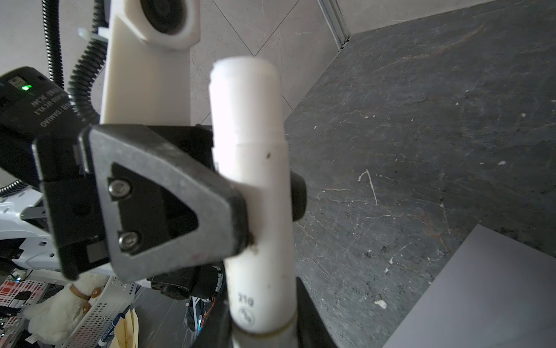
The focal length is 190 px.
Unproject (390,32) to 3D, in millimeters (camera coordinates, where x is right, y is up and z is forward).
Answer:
(326, 347, 508)

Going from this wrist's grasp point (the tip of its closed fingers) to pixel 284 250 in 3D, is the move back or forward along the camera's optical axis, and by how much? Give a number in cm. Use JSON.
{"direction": "back", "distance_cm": 3.6}

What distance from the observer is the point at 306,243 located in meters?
0.353

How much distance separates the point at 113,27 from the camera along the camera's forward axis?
9.1cm

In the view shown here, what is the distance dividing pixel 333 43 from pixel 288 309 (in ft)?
2.731

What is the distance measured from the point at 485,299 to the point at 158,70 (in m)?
0.334

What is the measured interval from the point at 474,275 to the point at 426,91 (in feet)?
0.949

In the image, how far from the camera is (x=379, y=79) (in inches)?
17.55

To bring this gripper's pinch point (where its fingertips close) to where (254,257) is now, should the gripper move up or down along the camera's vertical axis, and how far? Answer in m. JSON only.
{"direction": "up", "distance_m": 0.028}

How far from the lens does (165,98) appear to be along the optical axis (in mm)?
116

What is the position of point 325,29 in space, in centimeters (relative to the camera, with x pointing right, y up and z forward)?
(20.6, 46.7, 67.1)

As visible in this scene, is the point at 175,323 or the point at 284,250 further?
the point at 175,323

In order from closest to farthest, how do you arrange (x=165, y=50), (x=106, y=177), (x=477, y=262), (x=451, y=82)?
(x=106, y=177) < (x=165, y=50) < (x=477, y=262) < (x=451, y=82)

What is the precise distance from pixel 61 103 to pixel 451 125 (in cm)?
45.3

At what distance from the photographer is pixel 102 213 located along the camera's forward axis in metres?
0.085

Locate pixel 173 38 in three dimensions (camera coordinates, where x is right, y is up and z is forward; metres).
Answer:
(-0.047, 0.065, 0.099)

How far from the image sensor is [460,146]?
0.890 feet

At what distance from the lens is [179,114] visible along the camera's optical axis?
126mm

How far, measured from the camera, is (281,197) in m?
0.057

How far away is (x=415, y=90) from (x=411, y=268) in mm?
304

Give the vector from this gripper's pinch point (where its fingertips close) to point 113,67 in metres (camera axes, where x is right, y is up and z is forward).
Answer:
(-0.075, 0.100, 0.003)

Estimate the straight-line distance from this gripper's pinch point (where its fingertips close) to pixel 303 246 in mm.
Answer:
279

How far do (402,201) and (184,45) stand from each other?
1.051ft

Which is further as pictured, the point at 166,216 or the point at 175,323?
the point at 175,323

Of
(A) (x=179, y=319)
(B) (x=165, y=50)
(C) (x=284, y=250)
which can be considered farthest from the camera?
(A) (x=179, y=319)

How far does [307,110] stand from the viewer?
577mm

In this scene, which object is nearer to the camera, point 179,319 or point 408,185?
point 408,185
